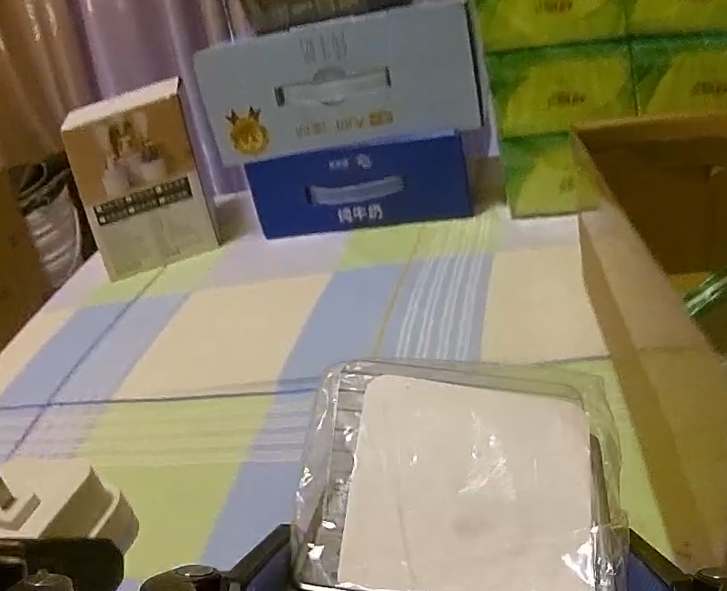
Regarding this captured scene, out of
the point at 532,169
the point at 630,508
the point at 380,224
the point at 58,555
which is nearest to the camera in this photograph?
the point at 58,555

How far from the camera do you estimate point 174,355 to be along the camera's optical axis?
534mm

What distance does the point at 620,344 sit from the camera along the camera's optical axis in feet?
1.14

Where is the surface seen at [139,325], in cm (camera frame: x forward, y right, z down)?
(59.4, -20.1, 2.3)

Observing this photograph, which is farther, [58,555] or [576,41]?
[576,41]

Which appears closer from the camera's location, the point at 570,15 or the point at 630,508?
the point at 630,508

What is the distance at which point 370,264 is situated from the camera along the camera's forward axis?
0.59m

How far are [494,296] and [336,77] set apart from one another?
254 millimetres

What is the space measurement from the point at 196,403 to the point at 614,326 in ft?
0.93

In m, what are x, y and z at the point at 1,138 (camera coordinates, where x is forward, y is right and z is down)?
(1.633, -0.979, -0.442)

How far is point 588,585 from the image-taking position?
0.357ft

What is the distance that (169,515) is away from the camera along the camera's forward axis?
0.37 metres

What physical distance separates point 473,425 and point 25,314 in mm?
1320

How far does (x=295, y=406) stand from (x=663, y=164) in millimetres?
294

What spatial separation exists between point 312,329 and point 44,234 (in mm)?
1078

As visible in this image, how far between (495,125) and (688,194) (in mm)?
196

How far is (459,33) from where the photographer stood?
1.830 ft

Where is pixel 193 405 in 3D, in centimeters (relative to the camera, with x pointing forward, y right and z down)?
(46.7, -12.0, 7.4)

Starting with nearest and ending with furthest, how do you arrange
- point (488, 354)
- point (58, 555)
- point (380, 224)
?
point (58, 555) < point (488, 354) < point (380, 224)

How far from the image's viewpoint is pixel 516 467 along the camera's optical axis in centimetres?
12.7

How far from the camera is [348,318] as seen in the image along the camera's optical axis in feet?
1.70

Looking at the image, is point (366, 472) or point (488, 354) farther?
point (488, 354)

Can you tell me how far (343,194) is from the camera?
0.65 meters
